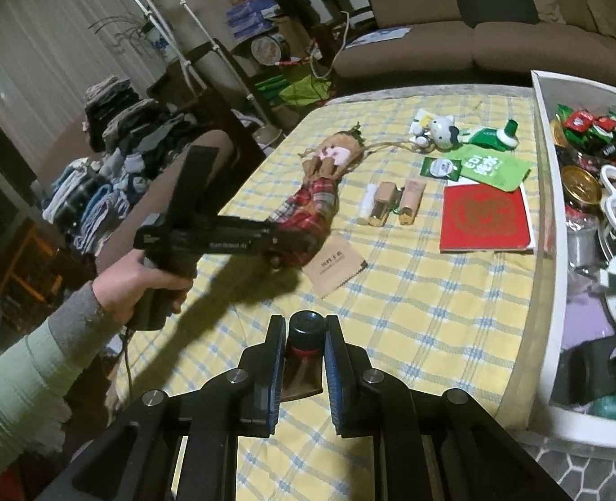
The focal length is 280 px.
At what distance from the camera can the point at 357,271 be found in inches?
11.61

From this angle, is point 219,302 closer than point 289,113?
Yes

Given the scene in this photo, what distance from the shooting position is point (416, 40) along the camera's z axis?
796 mm

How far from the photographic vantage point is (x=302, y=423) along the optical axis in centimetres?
21.4

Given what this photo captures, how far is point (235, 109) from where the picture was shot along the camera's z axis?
1.435 m

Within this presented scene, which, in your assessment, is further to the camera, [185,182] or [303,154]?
[303,154]

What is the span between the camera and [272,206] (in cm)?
44.8

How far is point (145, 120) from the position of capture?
0.901 meters

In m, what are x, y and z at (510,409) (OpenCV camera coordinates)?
(0.154, 0.119, 0.141)

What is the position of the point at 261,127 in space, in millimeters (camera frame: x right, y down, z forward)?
(-237, -626, 1306)

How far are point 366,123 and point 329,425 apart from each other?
48.9 centimetres

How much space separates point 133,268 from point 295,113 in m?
1.500

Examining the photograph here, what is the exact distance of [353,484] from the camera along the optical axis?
0.530ft

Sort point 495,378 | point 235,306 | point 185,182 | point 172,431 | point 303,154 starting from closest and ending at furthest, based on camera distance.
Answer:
point 172,431, point 495,378, point 185,182, point 235,306, point 303,154

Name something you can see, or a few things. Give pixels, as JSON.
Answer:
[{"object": "bin", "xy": [543, 231]}]

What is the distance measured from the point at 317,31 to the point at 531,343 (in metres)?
1.329

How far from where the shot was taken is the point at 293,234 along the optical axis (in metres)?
0.301

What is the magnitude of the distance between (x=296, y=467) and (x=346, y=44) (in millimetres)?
1451
